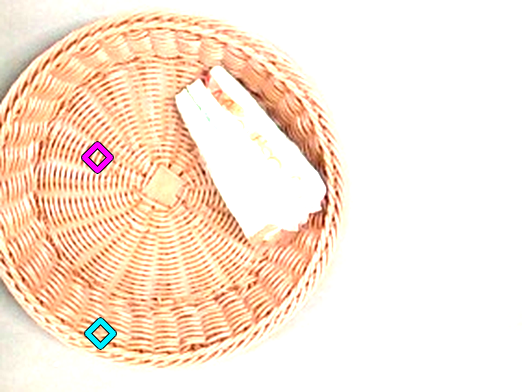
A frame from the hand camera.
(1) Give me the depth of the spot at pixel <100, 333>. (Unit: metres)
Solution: 0.593 m.
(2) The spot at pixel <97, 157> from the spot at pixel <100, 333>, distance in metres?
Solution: 0.146 m.
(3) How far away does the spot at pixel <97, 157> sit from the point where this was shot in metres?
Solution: 0.591 m.
